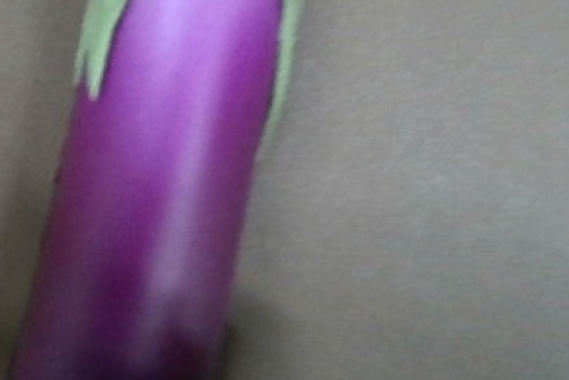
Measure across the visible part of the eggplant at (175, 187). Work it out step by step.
Real size ~ 3.2 cm
Endpoints: (62, 157), (245, 206)
Apparent size = sqrt((245 - 62)**2 + (206 - 157)**2) = 189 px
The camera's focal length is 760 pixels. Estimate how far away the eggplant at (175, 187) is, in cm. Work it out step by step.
Depth = focal length * real size / apparent size = 760 * 3.2 / 189 = 12.9 cm
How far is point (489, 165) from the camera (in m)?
0.163
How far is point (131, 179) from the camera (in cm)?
12.1
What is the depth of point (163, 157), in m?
0.120
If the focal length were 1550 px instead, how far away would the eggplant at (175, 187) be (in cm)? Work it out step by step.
Depth = focal length * real size / apparent size = 1550 * 3.2 / 189 = 26.2 cm
